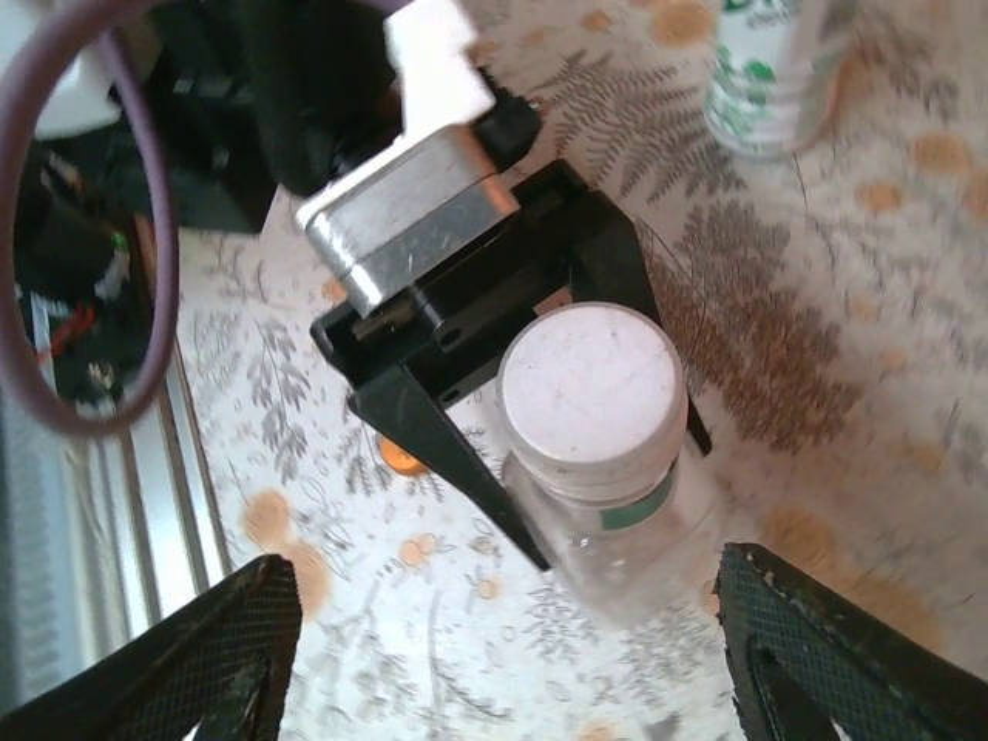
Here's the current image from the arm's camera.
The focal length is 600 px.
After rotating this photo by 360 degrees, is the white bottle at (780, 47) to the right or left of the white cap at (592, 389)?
right
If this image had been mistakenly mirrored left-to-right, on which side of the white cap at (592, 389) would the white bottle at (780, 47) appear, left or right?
left
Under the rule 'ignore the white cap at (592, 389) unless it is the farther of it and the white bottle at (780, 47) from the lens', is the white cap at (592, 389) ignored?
yes
